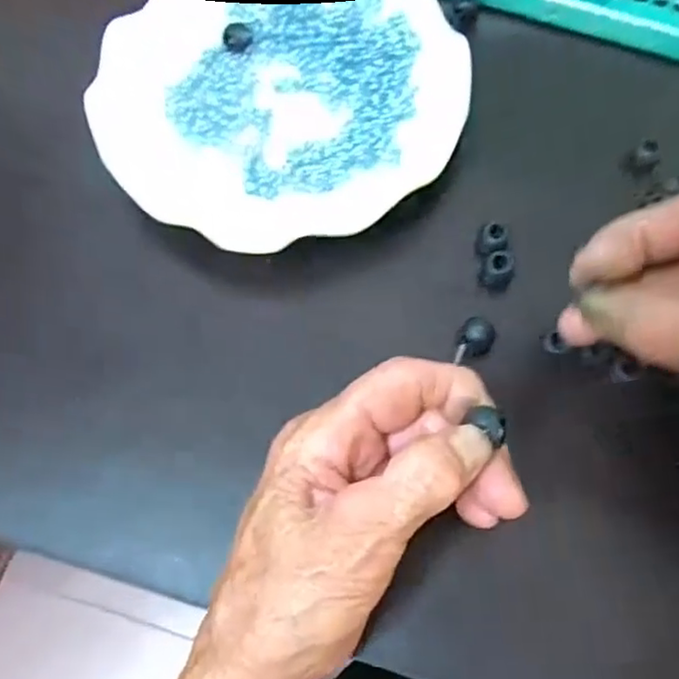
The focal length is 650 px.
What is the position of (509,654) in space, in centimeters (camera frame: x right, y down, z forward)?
(6.8, 12.6, 25.8)

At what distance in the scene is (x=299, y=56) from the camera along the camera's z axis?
0.347 m

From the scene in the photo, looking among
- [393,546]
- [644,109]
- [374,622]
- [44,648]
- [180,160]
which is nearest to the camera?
[393,546]

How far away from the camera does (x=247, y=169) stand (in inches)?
12.63

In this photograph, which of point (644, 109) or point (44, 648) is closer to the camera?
point (644, 109)

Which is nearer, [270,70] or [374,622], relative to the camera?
[374,622]

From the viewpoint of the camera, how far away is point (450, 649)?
254mm

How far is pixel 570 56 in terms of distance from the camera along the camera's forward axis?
14.33 inches

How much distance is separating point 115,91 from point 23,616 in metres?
0.932

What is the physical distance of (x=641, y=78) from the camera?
0.359 meters

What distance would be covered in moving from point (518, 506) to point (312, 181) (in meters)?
0.179

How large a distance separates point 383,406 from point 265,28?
0.779ft

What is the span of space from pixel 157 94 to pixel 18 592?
90.1 cm

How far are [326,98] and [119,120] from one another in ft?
0.348

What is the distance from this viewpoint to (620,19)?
13.79 inches

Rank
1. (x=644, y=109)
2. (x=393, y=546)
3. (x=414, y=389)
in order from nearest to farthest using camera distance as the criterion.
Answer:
(x=393, y=546), (x=414, y=389), (x=644, y=109)

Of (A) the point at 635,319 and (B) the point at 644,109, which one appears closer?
(A) the point at 635,319

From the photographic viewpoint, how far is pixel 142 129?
32.6cm

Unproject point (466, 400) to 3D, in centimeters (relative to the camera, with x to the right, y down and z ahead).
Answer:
(4.5, 2.2, 22.8)

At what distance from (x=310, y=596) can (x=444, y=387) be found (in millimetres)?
83

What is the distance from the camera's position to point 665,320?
201mm

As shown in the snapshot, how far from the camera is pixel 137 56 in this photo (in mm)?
341

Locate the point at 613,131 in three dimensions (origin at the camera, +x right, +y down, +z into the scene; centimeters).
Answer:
(15.8, -12.0, 37.2)
